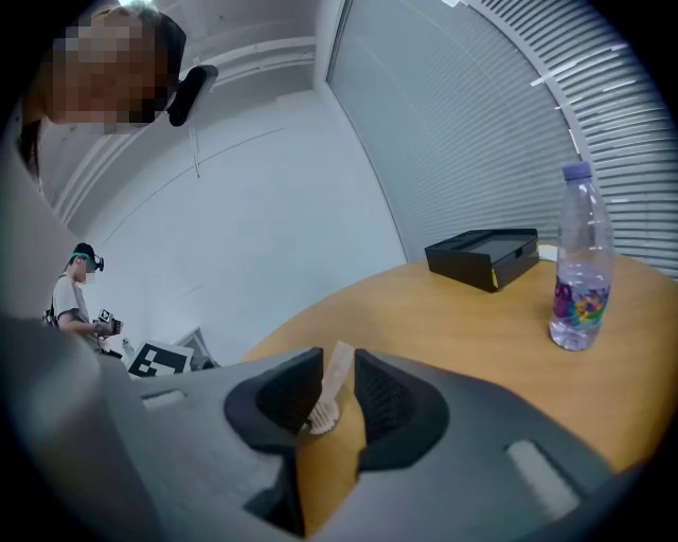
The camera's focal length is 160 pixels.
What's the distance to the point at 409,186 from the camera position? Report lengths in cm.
86.0 cm.

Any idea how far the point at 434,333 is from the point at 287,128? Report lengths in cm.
186.3 cm.

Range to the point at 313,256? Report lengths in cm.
131.1 cm.

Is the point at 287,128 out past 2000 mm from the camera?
Nope.

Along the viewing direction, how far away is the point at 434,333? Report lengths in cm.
23.5 cm.

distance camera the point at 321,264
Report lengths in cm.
132.8 cm.

